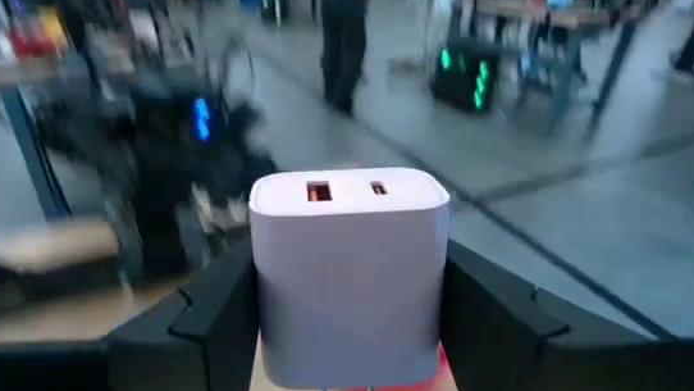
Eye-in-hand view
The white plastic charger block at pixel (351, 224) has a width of 3.8 cm.
